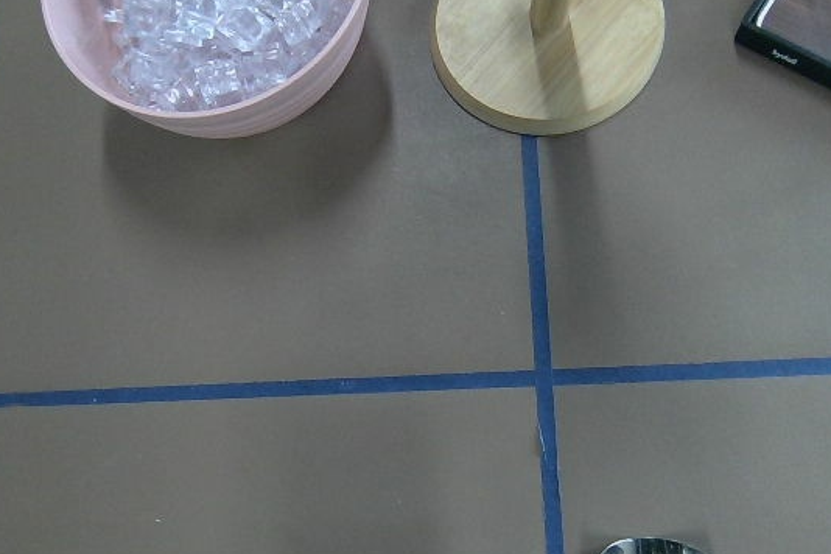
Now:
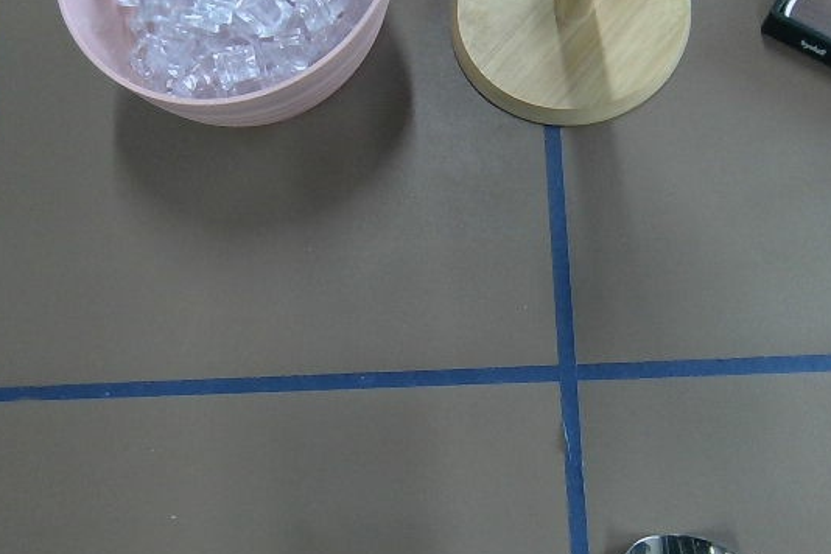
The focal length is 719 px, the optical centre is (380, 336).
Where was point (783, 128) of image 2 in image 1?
[756, 136]
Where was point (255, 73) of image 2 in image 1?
[237, 87]
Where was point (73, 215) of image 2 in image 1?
[62, 225]
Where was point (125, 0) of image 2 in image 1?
[111, 16]
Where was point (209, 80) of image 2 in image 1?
[191, 93]
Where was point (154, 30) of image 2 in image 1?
[139, 45]
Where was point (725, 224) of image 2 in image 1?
[699, 231]
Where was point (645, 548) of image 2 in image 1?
[617, 552]
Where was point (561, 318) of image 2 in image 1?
[537, 324]
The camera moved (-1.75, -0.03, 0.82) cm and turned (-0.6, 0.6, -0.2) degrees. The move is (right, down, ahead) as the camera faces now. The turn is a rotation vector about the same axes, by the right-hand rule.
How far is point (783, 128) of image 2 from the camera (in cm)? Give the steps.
Same point in image 1: (756, 136)
Lens distortion: small
Corrected for the turn = (756, 136) rotated by (0.6, -0.6, 0.2) degrees = (748, 130)
Shift in x = 748 - 783 = -35 px
Pixels from centre = 748 - 380 = 368 px
Depth = (focal length * move right - pixels from centre * move ahead) / shift = (719 * (-1.75) - 368 * 0.82) / (-35) = (-1258.25 - 301.76) / (-35) = -1560.01 / (-35) = 44.6 cm
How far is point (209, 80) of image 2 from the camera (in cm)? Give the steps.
Same point in image 1: (191, 93)
Lens distortion: small
Corrected for the turn = (191, 93) rotated by (0.6, -0.6, 0.2) degrees = (183, 83)
Shift in x = 183 - 209 = -26 px
Pixels from centre = 183 - 380 = -197 px
Depth = (focal length * move right - pixels from centre * move ahead) / shift = (719 * (-1.75) - (-197) * 0.82) / (-26) = (-1258.25 - (-161.54)) / (-26) = -1096.71 / (-26) = 42.2 cm
